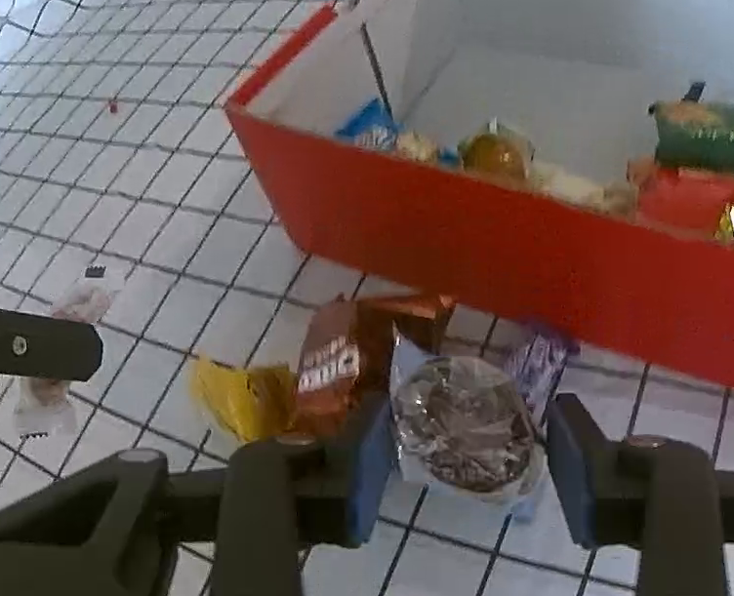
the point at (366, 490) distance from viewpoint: 10cm
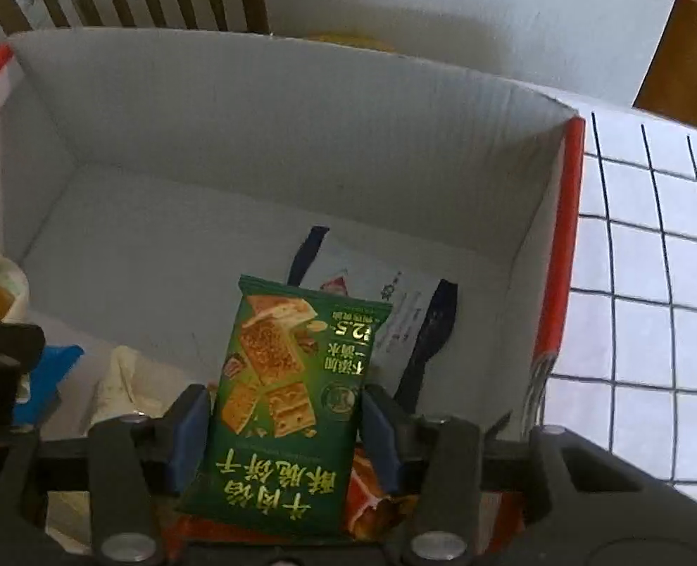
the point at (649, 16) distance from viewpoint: 86cm
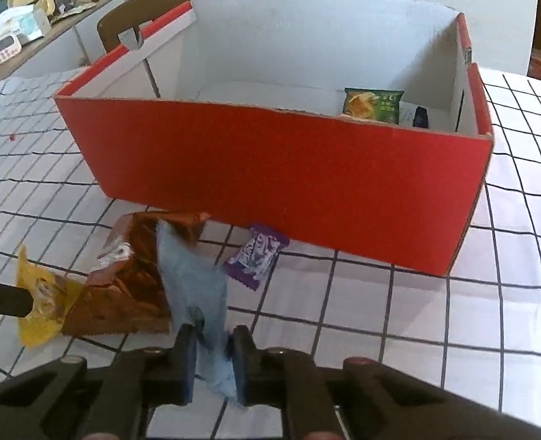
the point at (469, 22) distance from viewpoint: 91cm
